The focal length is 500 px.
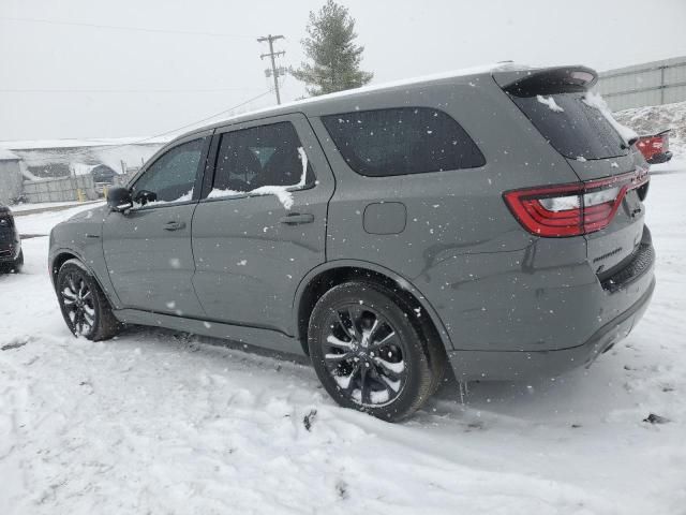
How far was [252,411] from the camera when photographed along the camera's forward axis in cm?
308

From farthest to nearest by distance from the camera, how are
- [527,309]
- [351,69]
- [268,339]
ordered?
1. [351,69]
2. [268,339]
3. [527,309]

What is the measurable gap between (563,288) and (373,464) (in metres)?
1.22

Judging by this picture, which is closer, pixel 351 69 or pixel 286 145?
pixel 286 145

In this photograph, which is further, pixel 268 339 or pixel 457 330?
pixel 268 339

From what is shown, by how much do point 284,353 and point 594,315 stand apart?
2432 mm

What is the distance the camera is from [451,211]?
235 cm

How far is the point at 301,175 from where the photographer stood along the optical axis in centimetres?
294

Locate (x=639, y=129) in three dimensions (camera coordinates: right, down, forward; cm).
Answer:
(1308, -565, 2227)

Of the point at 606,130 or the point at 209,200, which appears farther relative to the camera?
the point at 209,200

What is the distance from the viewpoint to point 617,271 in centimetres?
246

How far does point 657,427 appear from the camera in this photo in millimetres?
2531

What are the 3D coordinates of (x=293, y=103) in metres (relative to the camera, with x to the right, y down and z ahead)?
(-0.31, -0.96, 3.16)

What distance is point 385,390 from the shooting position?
279 cm

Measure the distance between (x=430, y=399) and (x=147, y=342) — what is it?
8.89 ft

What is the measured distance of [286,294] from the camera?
9.89 feet

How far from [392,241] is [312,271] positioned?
556 mm

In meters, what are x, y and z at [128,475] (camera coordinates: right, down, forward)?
(-1.07, 1.09, 2.51)

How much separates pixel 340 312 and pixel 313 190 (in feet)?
2.31

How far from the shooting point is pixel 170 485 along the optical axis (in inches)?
94.6

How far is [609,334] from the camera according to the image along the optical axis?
7.72 feet

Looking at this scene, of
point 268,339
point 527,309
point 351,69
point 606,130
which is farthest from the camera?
point 351,69

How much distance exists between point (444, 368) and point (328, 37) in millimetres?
29385
